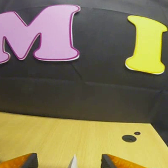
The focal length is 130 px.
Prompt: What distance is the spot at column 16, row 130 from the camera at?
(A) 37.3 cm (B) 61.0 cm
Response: A

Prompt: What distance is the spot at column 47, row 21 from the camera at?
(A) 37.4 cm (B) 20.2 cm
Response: A

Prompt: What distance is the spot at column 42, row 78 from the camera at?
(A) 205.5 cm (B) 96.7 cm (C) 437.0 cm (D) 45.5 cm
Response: D

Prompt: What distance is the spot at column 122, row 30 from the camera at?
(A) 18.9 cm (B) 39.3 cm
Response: B

